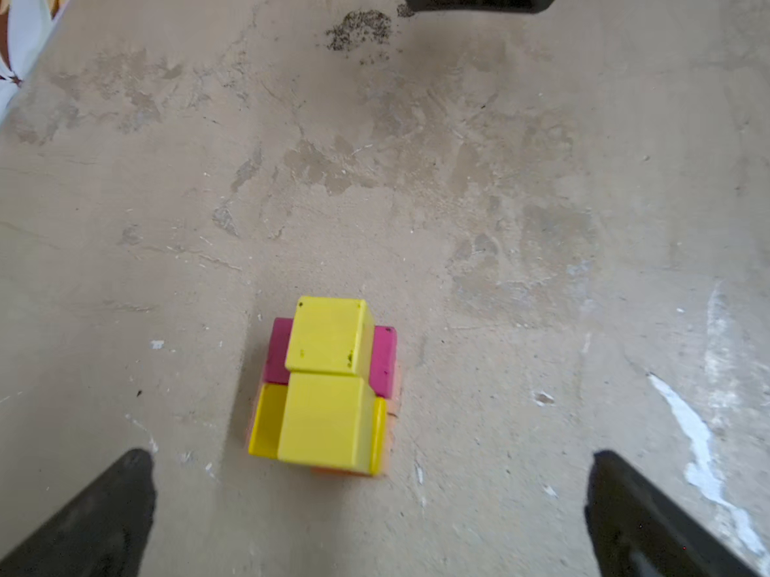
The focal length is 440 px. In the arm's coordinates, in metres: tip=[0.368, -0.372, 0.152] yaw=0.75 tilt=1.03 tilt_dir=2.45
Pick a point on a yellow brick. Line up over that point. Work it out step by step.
Yellow brick: at (266, 425)
Where the gripper would land: (429, 499)
Offset right in the image ≈ -0.065 m
Offset up in the image ≈ 0.027 m
Image right, in the arm's axes = (cos(yaw), sin(yaw)) = (cos(0.75), sin(0.75)) = (0.732, 0.682)
Image up, in the arm's axes = (-sin(yaw), cos(yaw)) = (-0.682, 0.732)
Move = offset right × image right + offset up × image up = -0.065 × (0.732, 0.682) + 0.027 × (-0.682, 0.732) = (-0.066, -0.025) m
New position = tip + move = (0.368, -0.372) + (-0.066, -0.025) = (0.302, -0.397) m
Length of the move = √((-0.066)² + (-0.025)²) = 0.071 m
Lined up to begin with (within 0.02 m)? 0.071 ≥ 0.02, so no
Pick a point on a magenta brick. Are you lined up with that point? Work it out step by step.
Magenta brick: at (384, 350)
Where the gripper would land: (429, 499)
Offset right in the image ≈ -0.012 m
Offset up in the image ≈ 0.055 m
Image right, in the arm's axes = (cos(yaw), sin(yaw)) = (cos(0.75), sin(0.75)) = (0.732, 0.682)
Image up, in the arm's axes = (-sin(yaw), cos(yaw)) = (-0.682, 0.732)
Move = offset right × image right + offset up × image up = -0.012 × (0.732, 0.682) + 0.055 × (-0.682, 0.732) = (-0.046, 0.032) m
New position = tip + move = (0.368, -0.372) + (-0.046, 0.032) = (0.322, -0.340) m
Length of the move = √((-0.046)² + 0.032²) = 0.056 m
Lined up (within 0.02 m)? 0.056 ≥ 0.02, so no
